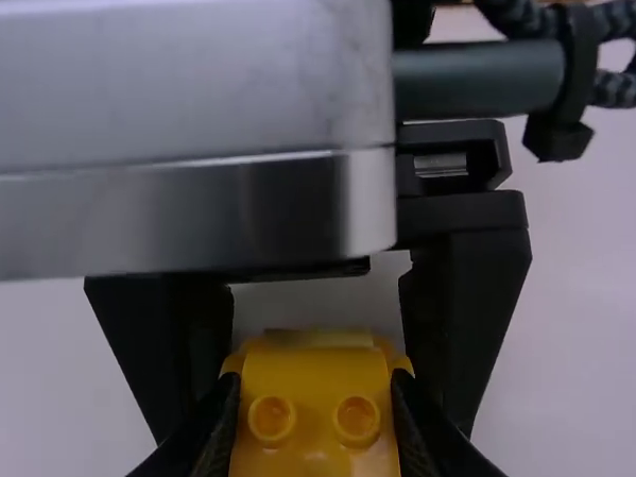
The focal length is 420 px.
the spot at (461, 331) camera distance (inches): 4
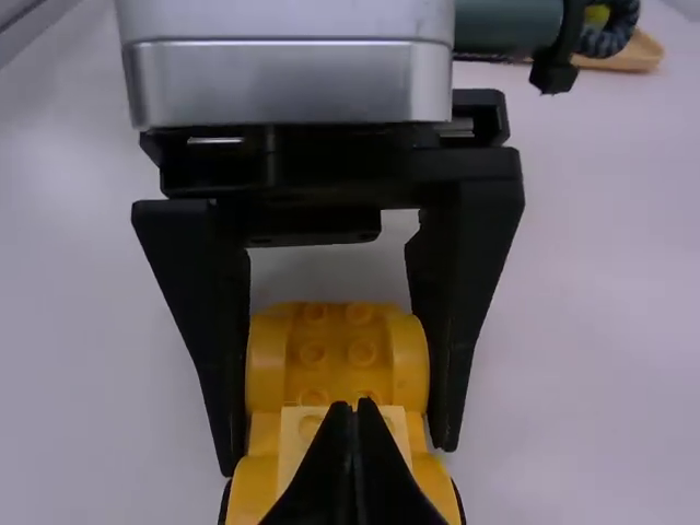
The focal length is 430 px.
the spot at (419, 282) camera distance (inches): 6
